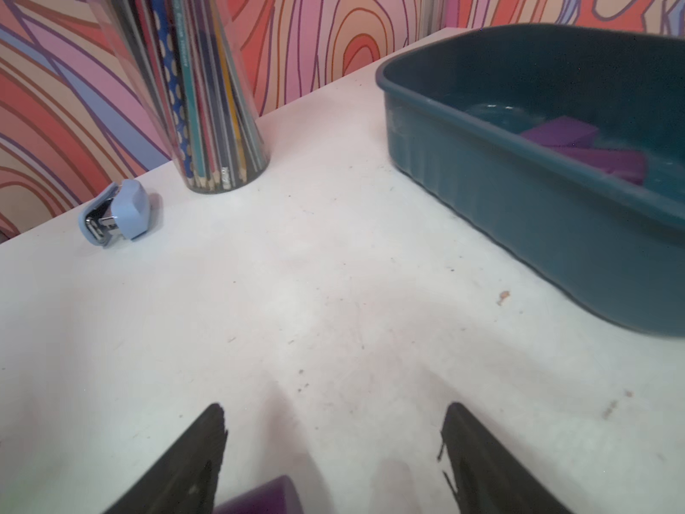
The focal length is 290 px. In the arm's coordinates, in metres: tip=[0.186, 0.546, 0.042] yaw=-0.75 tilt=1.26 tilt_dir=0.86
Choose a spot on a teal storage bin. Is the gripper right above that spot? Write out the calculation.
Teal storage bin: at (651, 250)
Where the gripper would land: (344, 451)
Gap right in the picture ~ 0.117 m
Gap up in the picture ~ 0.043 m
Picture right, in the arm's axes = (cos(yaw), sin(yaw)) = (cos(-0.75), sin(-0.75)) = (0.732, -0.682)
Picture up, in the arm's axes = (-sin(yaw), cos(yaw)) = (0.682, 0.732)
Move = gap right * picture right + gap up * picture up = 0.117 * (0.732, -0.682) + 0.043 * (0.682, 0.732) = (0.115, -0.048) m
Goal = tip + move = (0.186, 0.546) + (0.115, -0.048) = (0.301, 0.498) m
Length of the move = sqrt(0.115**2 + (-0.048)**2) = 0.125 m
Lined up (within 0.02 m)? 0.125 >= 0.02, so no
